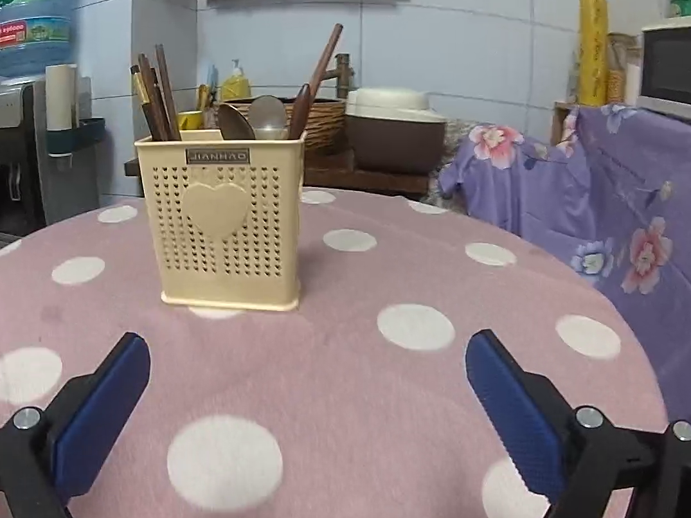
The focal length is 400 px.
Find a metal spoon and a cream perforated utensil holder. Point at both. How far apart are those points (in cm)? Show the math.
Metal spoon: at (267, 113), depth ≈ 35.1 cm
Cream perforated utensil holder: at (224, 203), depth ≈ 32.0 cm
Gap across the image ≈ 9.0 cm
Depth gap = 35.1 − 32.0 = 3.1 cm
Total distance = √(gap across the image² + depth gap²) = √(9.0² + 3.1²) = 9.5 cm
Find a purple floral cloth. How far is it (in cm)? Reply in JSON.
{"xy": [616, 182], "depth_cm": 73.4}
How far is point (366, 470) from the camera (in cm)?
19.5
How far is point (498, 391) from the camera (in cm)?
8.7
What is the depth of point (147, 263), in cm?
44.2
